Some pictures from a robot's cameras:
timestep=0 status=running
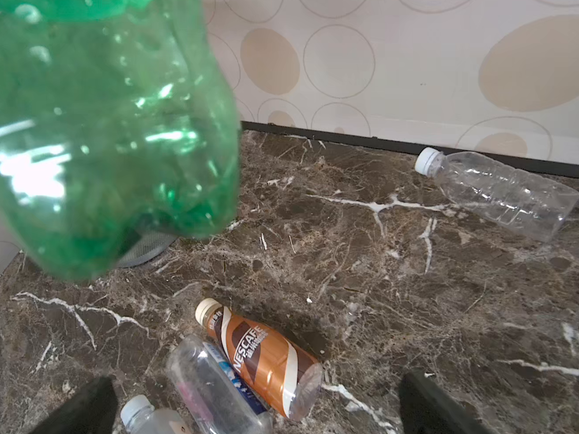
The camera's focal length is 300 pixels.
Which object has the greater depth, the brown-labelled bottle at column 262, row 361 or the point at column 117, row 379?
Farther: the point at column 117, row 379
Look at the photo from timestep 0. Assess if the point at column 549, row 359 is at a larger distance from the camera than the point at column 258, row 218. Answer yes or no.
No.
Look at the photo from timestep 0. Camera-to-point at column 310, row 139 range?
Approximately 0.507 metres.
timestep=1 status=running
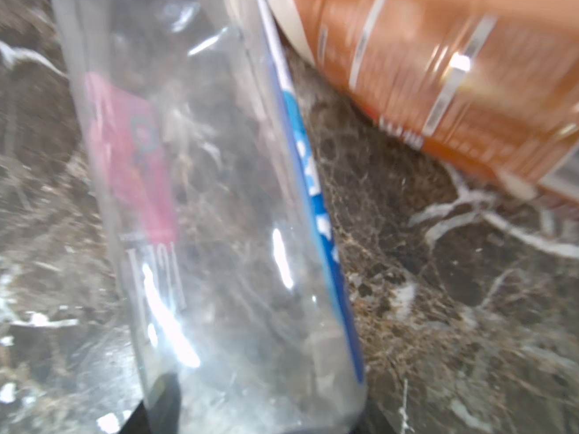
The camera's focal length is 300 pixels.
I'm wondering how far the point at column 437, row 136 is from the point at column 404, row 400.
Just about 0.097 metres.
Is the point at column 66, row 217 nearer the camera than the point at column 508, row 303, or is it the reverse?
It looks like the point at column 508, row 303 is nearer.
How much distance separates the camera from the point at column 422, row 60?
About 0.090 metres from the camera.
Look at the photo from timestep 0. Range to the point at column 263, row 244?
0.424 metres.
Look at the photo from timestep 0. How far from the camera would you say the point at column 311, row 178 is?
Estimated at 0.464 metres.
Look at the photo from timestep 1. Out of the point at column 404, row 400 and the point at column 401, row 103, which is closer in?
That would be the point at column 401, row 103.
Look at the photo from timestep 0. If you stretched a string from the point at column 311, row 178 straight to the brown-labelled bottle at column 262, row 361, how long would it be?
It's about 0.265 metres.
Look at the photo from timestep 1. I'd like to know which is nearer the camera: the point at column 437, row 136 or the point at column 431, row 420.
Closer: the point at column 437, row 136
